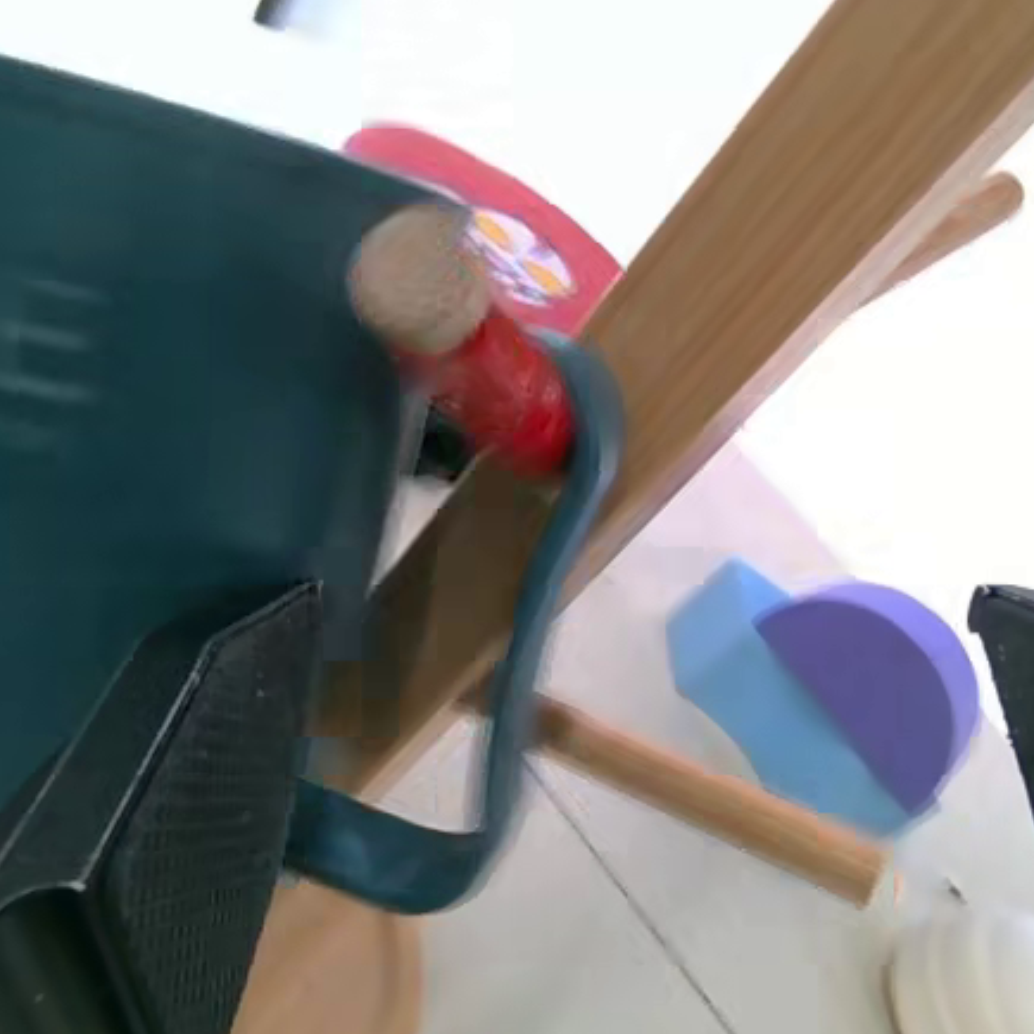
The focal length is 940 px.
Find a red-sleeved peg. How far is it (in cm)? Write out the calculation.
Location: (493, 369)
Edges: (415, 378), (513, 320)
Apparent size = √((513 - 415)² + (378 - 320)²) = 114 px
Actual size ≈ 1.1 cm
Distance = focal length · actual size / apparent size = 940 · 1.1 / 114 = 9.1 cm
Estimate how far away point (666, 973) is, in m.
0.298
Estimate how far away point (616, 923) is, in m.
0.301
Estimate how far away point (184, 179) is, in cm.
7.8
